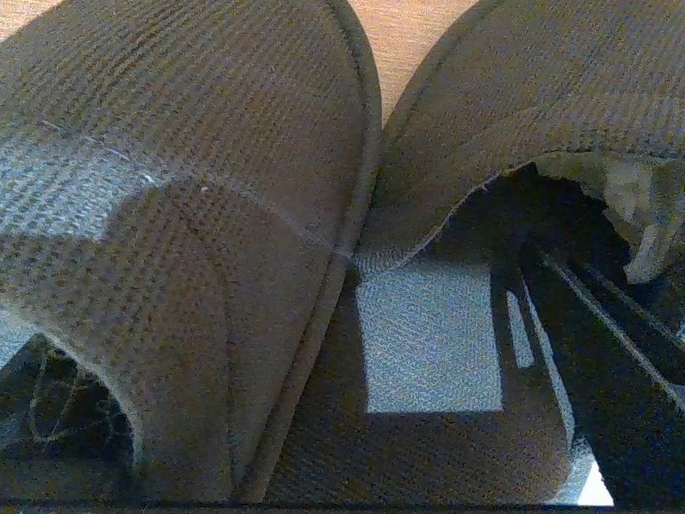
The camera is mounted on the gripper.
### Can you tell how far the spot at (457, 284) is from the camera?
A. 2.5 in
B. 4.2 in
B

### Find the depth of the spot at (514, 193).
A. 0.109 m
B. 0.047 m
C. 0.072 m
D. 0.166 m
A

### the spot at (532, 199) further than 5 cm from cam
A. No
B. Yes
B

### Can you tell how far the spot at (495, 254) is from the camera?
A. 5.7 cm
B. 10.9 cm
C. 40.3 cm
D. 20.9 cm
B

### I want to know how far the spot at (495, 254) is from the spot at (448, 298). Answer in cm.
1.5 cm

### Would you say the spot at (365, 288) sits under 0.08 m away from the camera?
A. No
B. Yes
A

